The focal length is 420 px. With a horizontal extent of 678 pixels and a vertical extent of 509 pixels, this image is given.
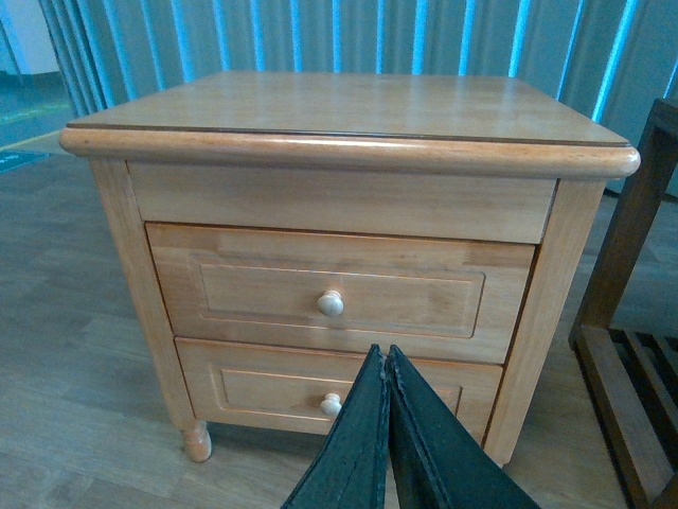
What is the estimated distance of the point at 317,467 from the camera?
0.06m

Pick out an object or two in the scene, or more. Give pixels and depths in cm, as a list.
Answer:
- drawer (339, 292): 42.1 cm

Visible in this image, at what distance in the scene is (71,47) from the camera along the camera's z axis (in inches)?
65.58

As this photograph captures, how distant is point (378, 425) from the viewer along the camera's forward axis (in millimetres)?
71

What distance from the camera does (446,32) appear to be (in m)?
1.40

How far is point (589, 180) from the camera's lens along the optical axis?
33.3 cm

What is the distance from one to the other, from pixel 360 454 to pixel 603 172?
1.100ft

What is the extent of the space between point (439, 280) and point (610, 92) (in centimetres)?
143.8

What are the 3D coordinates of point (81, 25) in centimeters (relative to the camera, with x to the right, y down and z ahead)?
(-99.8, -90.2, 161.4)

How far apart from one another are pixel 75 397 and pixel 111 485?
0.700ft

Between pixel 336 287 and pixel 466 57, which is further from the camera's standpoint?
pixel 466 57

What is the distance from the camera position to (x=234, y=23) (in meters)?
1.51

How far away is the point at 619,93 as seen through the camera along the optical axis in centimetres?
140.6

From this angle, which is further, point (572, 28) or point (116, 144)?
point (572, 28)

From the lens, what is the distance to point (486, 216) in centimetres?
35.9

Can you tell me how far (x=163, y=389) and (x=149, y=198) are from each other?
27.0 cm

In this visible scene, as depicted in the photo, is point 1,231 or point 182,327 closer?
point 182,327

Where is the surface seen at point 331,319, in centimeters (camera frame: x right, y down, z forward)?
(-0.9, 6.3, 44.2)
